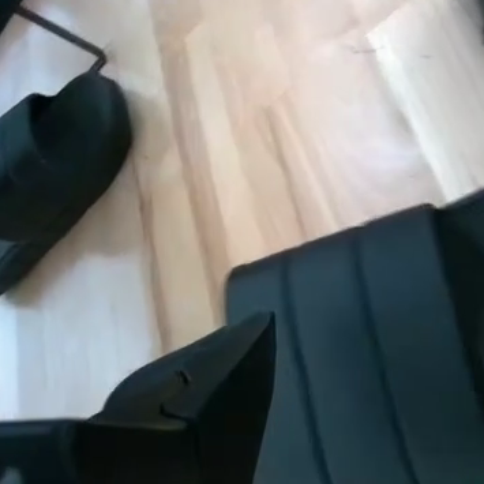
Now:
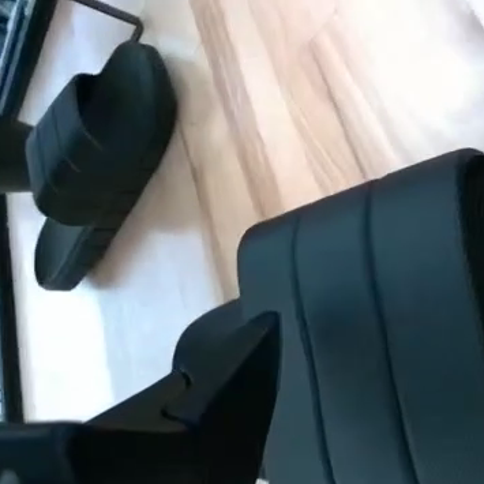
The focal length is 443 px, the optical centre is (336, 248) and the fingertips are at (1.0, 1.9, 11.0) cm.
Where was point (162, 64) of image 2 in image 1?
[122, 98]
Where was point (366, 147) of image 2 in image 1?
[306, 204]
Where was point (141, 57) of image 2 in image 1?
[101, 88]
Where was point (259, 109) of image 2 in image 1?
[214, 156]
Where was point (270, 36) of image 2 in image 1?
[231, 94]
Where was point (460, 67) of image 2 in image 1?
[387, 151]
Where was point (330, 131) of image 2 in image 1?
[276, 185]
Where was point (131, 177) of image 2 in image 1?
[74, 200]
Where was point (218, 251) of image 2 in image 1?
[157, 278]
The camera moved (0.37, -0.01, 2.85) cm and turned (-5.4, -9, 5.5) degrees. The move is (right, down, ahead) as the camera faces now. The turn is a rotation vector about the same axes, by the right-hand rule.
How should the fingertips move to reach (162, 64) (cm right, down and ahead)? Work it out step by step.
Match in image 1: (122, 98)
Lens distortion: small
With the camera's turn undone = (122, 98) rotated by (5.4, 9, -5.5) degrees = (182, 79)
Shift in x = 182 - 162 = 20 px
Pixels from centre = 182 - 336 = -154 px
Depth = (focal length × move right - pixels from centre × move ahead) / shift = (443 × 0.37 - (-154) × 2.85) / 20 = (163.91 - (-438.9)) / 20 = 602.81 / 20 = 30.1 cm
Right of the camera = (x - centre x) × depth / focal length = (162 - 336) × 30.1 / 443 = -11.8 cm
Down from the camera = (y - centre y) × depth / focal length = (64 - 248) × 30.1 / 443 = -12.5 cm
From the fingertips = (right, down, depth) - fingertips = (-11.8, -12.5, 30.1) - (1.0, 1.9, 11.0) = (-12.8, -14.4, 19.1) cm
Would closing now pinch that exact spot? no
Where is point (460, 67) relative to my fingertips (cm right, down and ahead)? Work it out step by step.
Match in image 1: (387, 151)
Lens distortion: small
With the camera's turn undone = (387, 151) rotated by (5.4, 9, -5.5) degrees = (449, 94)
Shift in y = 94 - 67 = 27 px
Pixels from centre = 94 - 248 = -154 px
Depth = (focal length × move down - pixels from centre × move ahead) / shift = (443 × (-0.01) - (-154) × 2.85) / 27 = (-4.43 - (-438.9)) / 27 = 434.47 / 27 = 16.1 cm
Right of the camera = (x - centre x) × depth / focal length = (460 - 336) × 16.1 / 443 = 4.5 cm
Down from the camera = (y - centre y) × depth / focal length = (67 - 248) × 16.1 / 443 = -6.6 cm
From the fingertips = (right, down, depth) - fingertips = (4.5, -6.6, 16.1) - (1.0, 1.9, 11.0) = (3.5, -8.5, 5.1) cm
Would closing now pinch that exact spot? no
